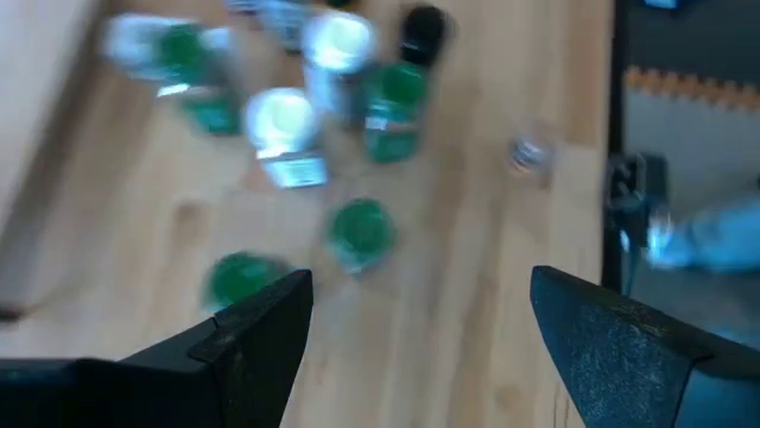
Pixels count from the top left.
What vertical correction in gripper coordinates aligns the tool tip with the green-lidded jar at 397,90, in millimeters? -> The TCP, moving up or down in gripper coordinates to center on the green-lidded jar at 397,90, needs to go 46 millimeters up.
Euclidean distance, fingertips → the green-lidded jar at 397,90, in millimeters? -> About 201 millimeters.
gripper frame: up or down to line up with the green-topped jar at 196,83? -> In gripper coordinates, the vertical direction toward the green-topped jar at 196,83 is up.
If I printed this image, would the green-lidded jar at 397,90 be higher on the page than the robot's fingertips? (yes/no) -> Yes.
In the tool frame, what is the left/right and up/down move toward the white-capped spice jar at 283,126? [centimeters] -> It's 8.0 centimeters left and 2.3 centimeters up in the gripper's frame.
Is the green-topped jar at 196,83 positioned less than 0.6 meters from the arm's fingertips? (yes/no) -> Yes.
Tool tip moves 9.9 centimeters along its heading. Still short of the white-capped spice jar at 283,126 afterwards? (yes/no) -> Yes.
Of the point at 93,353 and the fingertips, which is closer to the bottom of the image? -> The point at 93,353 is closer to the bottom edge than the fingertips.
